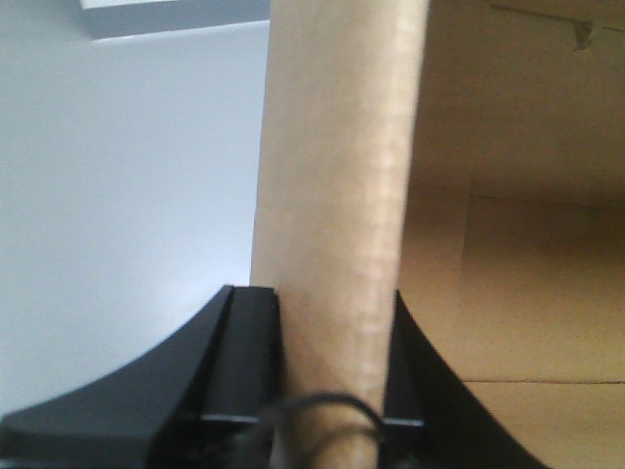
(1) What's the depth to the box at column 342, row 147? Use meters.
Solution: 0.081
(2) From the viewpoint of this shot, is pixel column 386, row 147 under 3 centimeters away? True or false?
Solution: false
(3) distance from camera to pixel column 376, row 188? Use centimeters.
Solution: 7.3
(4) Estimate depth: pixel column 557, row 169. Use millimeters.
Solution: 349
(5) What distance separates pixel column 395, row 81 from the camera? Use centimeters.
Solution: 7.1
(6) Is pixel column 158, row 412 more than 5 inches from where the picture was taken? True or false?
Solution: false
